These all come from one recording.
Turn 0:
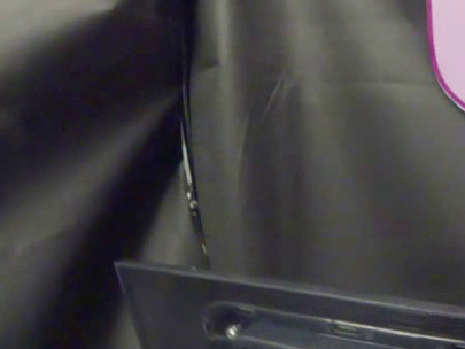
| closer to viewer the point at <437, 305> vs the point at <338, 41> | the point at <437, 305> |
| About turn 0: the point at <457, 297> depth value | 0.34 meters |
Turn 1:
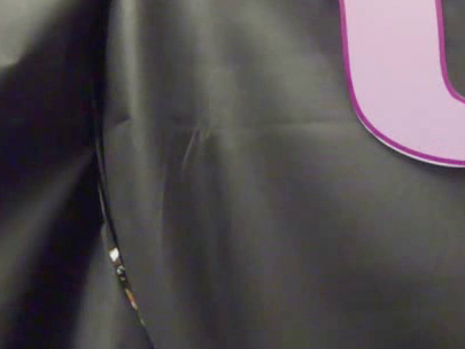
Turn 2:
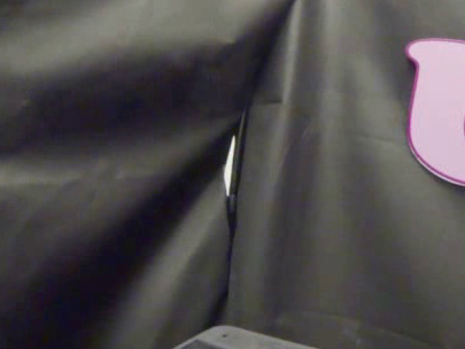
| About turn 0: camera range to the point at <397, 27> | 0.35 meters |
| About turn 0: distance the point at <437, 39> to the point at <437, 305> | 0.32 meters |
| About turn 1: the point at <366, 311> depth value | 0.29 meters |
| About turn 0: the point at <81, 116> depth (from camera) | 0.37 meters |
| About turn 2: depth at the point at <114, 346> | 0.48 meters |
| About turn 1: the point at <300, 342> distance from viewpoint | 0.31 meters |
